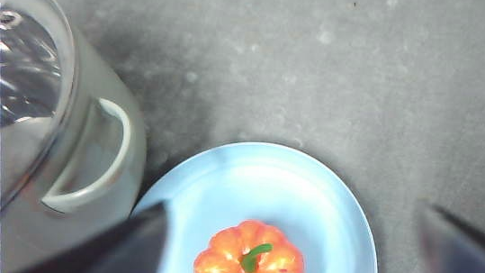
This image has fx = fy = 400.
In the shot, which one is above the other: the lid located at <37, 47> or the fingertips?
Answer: the lid located at <37, 47>
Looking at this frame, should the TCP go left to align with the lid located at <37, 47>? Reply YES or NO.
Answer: YES
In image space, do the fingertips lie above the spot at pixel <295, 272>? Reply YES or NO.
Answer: YES
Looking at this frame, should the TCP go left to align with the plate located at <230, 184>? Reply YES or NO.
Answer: YES
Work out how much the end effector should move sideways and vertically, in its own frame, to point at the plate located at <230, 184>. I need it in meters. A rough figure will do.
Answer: left by 0.06 m, down by 0.10 m
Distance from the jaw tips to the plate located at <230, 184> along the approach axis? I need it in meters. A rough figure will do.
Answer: 0.20 m
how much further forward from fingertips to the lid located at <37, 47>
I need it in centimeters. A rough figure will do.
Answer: 20 cm
